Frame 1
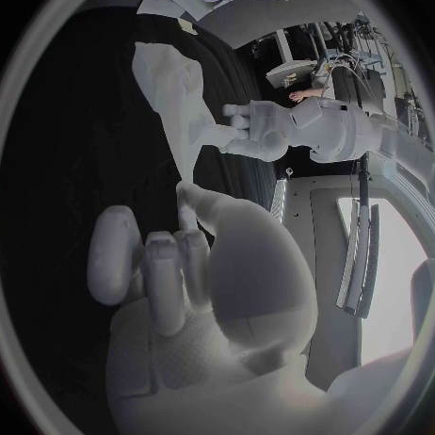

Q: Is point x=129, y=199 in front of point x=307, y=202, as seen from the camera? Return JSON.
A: {"estimate": true}
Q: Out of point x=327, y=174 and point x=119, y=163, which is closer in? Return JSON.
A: {"estimate": "point x=119, y=163"}
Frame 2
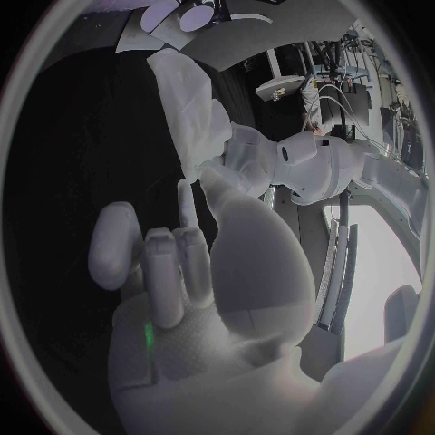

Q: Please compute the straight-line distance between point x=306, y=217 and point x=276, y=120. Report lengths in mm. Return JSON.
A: {"estimate_mm": 1572}
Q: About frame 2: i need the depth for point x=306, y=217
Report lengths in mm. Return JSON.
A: {"estimate_mm": 1873}
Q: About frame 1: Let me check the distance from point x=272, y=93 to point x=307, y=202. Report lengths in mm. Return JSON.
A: {"estimate_mm": 1735}
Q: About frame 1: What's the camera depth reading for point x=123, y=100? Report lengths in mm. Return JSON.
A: {"estimate_mm": 334}
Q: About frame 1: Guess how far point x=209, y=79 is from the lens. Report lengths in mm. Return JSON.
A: {"estimate_mm": 724}
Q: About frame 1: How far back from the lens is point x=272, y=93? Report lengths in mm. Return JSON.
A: {"estimate_mm": 1816}
